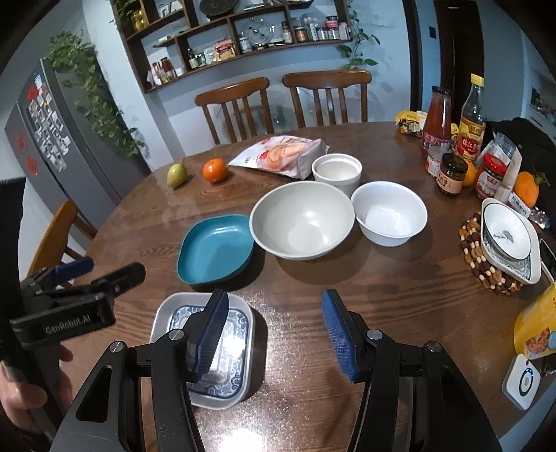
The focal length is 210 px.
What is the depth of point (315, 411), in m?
0.172
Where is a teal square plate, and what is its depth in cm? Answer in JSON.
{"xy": [215, 249], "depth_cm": 34.7}
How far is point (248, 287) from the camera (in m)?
0.294
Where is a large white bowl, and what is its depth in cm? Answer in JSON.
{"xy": [302, 218], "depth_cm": 33.7}
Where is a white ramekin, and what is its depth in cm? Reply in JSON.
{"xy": [337, 169], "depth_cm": 35.9}
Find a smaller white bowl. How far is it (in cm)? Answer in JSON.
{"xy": [389, 212], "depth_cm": 31.7}
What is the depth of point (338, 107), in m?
1.044
